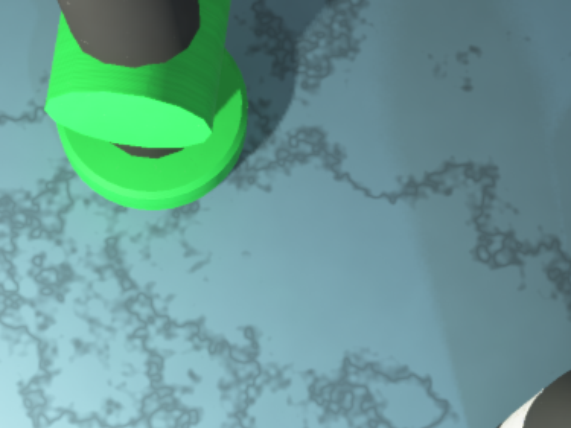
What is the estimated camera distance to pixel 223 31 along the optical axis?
94.2cm

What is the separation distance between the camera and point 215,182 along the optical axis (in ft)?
3.522

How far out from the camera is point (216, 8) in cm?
92.9

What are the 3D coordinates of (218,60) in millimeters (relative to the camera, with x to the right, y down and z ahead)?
(-38, -88, 937)

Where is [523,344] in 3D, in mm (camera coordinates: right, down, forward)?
(156, 86, 1070)

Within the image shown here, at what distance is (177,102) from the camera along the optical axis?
0.898 meters

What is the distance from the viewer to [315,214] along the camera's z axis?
3.569 ft

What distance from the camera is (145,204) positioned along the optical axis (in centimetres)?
106.8

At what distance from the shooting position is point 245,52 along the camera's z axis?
111.5 cm

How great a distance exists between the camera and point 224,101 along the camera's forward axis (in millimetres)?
1069

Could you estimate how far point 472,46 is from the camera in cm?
112.2

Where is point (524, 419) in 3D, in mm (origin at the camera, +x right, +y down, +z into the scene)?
(133, 114, 906)
